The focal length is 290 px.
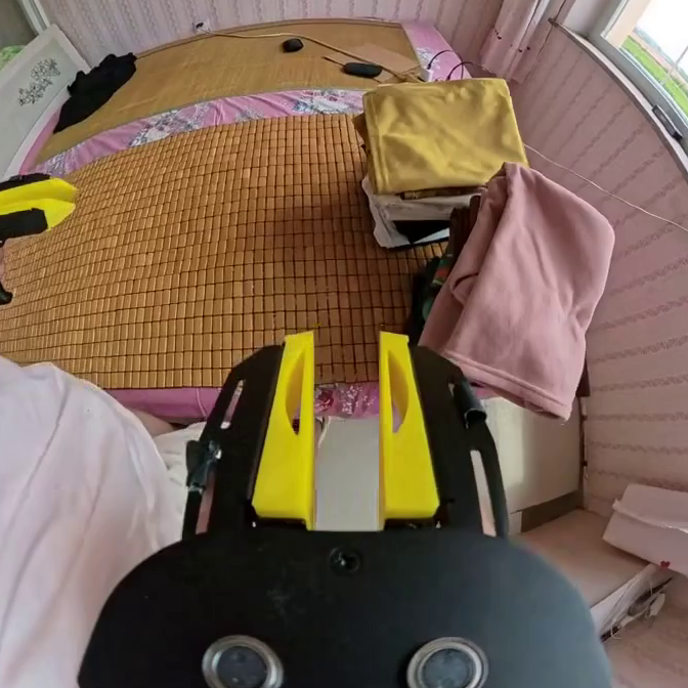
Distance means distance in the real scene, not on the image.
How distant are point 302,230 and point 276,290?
15.1 centimetres

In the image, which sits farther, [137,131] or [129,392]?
[137,131]

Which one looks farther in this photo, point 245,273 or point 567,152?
point 567,152

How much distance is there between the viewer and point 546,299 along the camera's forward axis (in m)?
0.30

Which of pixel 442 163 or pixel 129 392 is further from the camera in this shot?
pixel 129 392

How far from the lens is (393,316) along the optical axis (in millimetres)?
577

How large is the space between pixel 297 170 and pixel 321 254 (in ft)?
0.85

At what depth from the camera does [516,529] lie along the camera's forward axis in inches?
37.97

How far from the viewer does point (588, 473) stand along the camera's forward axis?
979mm

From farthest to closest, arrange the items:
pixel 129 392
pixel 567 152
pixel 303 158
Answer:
pixel 567 152 → pixel 303 158 → pixel 129 392

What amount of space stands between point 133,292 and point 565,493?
1776 millimetres

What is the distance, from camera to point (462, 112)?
0.36 m

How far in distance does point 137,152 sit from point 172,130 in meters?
0.13

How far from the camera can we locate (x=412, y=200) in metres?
0.40

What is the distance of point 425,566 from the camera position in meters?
0.04

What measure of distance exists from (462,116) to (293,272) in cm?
44.4

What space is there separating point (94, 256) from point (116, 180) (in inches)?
10.72

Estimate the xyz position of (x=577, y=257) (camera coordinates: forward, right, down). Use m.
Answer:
(0.293, 0.310, -0.112)

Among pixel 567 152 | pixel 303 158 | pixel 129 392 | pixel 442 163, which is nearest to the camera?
pixel 442 163

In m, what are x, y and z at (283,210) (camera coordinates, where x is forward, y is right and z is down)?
(0.614, -0.143, -0.309)

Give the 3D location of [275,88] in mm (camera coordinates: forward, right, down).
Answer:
(713, -233, -851)

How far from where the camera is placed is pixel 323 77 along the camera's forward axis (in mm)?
731

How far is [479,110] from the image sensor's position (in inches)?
14.28
